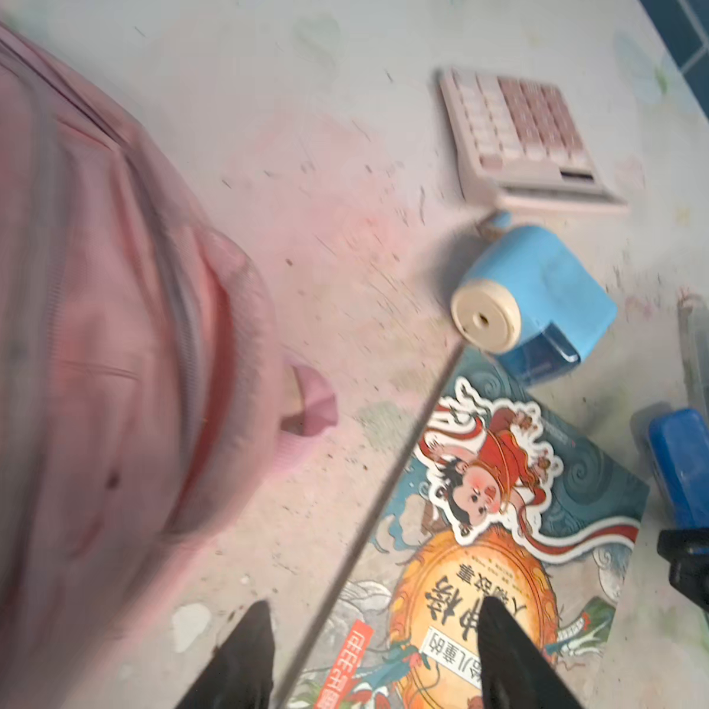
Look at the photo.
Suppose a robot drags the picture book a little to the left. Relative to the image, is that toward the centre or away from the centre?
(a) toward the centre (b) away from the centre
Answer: (a)
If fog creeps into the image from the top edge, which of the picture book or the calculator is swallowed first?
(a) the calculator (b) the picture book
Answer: (a)
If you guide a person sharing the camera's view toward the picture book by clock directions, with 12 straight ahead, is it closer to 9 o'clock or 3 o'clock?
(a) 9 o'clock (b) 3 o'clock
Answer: (b)
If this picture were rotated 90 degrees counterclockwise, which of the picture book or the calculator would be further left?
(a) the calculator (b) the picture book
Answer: (a)
